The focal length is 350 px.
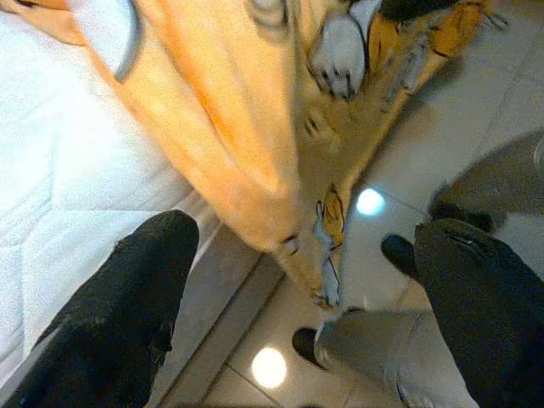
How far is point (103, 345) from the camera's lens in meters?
0.059

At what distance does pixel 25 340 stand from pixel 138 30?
0.259m

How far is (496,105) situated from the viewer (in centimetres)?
90.6

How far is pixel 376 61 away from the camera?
47.7cm

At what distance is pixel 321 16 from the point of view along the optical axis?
369 millimetres

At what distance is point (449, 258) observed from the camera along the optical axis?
3.34 inches

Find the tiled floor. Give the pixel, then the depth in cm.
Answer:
[441,144], 87.6 cm

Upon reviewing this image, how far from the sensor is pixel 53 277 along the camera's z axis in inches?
10.94

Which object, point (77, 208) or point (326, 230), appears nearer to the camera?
point (77, 208)

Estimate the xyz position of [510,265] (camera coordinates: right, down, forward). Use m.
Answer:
(0.049, 0.013, 0.073)

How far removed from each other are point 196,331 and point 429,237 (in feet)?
1.478

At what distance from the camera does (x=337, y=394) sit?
0.701 metres

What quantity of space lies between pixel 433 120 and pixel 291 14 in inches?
27.10

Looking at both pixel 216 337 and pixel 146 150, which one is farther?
pixel 216 337

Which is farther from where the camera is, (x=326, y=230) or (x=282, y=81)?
(x=326, y=230)

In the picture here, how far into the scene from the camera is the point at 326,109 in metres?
0.446

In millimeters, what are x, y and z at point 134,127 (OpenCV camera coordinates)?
(-126, -69, 311)

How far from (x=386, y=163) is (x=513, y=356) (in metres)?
0.848
